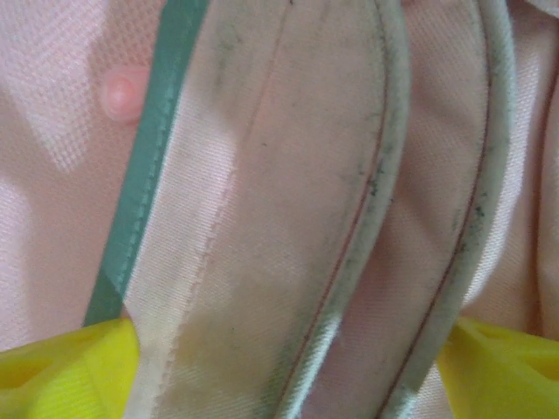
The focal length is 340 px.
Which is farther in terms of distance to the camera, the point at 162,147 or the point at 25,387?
the point at 162,147

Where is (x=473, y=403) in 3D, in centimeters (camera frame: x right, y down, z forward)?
(4.3, 4.4, 7.6)

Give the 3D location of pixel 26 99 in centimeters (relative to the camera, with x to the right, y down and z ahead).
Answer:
(-6.7, -2.9, 9.0)

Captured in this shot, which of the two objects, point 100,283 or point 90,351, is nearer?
point 90,351

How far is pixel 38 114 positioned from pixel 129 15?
0.037 m

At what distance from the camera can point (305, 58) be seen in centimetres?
8.0

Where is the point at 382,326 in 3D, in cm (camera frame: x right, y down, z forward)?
(2.5, 2.9, 8.3)

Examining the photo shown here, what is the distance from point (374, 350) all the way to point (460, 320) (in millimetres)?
23

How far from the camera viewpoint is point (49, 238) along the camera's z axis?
0.333ft

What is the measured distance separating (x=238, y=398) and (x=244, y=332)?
0.018 meters

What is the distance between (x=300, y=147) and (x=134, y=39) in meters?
0.051

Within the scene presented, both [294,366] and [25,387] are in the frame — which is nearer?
[25,387]

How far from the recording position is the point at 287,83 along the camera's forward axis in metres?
0.081

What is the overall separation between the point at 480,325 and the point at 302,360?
0.146 feet

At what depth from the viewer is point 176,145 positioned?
86 mm

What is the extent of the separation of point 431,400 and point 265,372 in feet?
0.168

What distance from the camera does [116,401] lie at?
8.4 cm

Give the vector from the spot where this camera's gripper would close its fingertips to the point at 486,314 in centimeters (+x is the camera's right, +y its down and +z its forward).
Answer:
(5.5, -0.5, 0.0)

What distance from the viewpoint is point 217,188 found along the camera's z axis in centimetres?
8.5

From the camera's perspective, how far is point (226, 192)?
8.5 centimetres

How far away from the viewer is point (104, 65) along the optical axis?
0.089 metres

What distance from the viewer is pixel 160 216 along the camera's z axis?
0.089 metres

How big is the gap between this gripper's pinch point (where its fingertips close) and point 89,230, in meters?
0.064

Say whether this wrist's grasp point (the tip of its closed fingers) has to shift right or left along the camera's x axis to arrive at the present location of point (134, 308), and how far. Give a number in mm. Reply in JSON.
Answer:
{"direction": "left", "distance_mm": 41}
